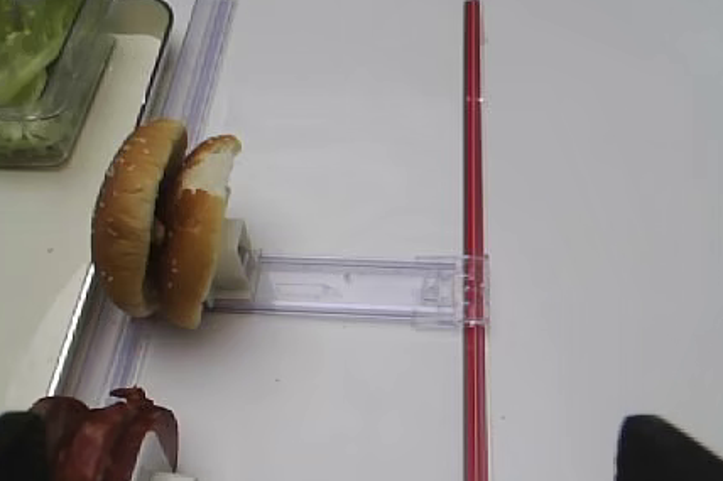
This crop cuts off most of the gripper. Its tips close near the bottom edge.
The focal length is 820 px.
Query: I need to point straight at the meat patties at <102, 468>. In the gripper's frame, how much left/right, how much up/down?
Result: 82 mm left / 108 mm down
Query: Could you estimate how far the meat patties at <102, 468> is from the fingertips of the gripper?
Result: around 201 mm
